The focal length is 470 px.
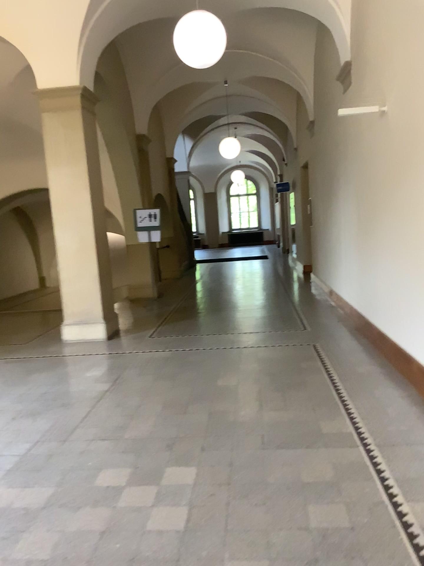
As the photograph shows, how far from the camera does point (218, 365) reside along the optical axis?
4918 millimetres

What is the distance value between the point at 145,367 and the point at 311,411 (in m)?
1.94

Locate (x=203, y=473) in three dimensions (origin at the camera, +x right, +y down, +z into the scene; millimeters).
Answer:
(-47, 1177, 2820)

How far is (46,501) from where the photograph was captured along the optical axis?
2.59 metres

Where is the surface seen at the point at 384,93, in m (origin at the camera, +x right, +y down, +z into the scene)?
(1.48, -1.57, 4.01)

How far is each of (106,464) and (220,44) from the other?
3.65m

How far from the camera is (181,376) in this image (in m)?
4.62

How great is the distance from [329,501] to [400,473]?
525 mm

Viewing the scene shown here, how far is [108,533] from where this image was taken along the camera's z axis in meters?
2.30

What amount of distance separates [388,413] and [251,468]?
49.9 inches

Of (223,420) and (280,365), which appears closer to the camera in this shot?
(223,420)

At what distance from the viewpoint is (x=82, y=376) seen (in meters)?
4.72

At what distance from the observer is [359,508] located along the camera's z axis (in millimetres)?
2398

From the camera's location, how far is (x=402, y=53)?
12.0ft

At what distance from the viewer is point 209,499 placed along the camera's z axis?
2545mm

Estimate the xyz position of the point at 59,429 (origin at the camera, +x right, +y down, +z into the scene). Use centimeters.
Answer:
(-114, 114, 353)

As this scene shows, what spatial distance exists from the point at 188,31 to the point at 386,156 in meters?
2.09

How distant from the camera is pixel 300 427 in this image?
134 inches

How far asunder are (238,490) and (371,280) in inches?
112
